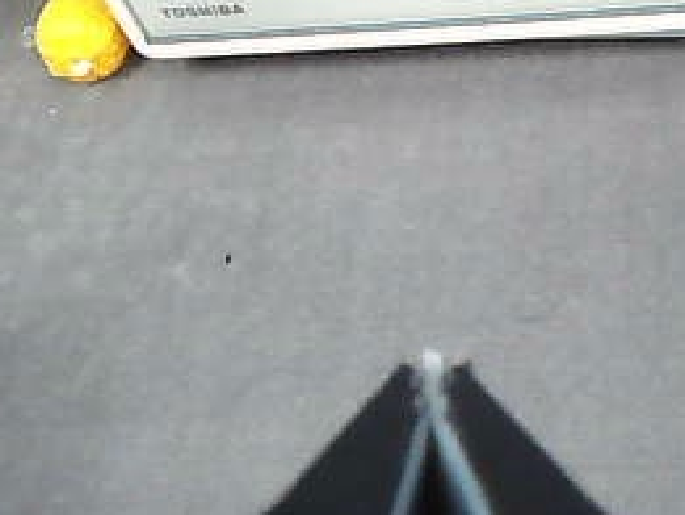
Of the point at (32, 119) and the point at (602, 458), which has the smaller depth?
the point at (602, 458)
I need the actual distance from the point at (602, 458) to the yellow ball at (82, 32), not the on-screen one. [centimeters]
32 cm
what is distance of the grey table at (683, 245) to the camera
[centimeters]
47 cm
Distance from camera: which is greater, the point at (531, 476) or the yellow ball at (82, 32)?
the yellow ball at (82, 32)
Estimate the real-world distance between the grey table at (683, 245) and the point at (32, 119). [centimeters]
33 cm
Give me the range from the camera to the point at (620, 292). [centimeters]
47 cm
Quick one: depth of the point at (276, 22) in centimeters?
54 cm
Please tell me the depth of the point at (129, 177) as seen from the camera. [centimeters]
57 cm
